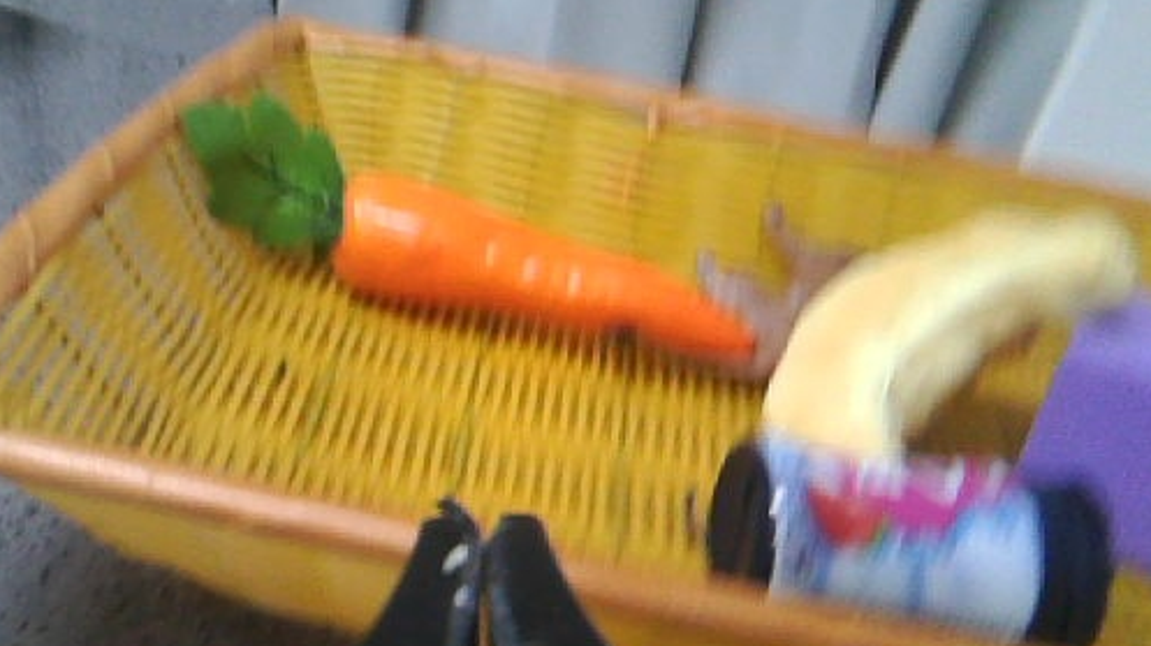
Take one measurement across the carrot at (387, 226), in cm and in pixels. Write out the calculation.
Physical size ≈ 17.0 cm
Opposite edges: (189, 140), (686, 356)
Size in pixels = √((686 − 189)² + (356 − 140)²) = 542 px
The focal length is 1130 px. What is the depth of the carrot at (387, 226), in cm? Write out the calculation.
Depth = focal length × physical size ÷ size in pixels = 1130 × 17.0 ÷ 542 = 35.4 cm
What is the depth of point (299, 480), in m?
0.293
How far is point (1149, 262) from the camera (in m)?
0.419
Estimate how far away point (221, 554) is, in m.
0.214
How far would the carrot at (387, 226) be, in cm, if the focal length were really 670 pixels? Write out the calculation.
Depth = focal length × physical size ÷ size in pixels = 670 × 17.0 ÷ 542 = 21.0 cm
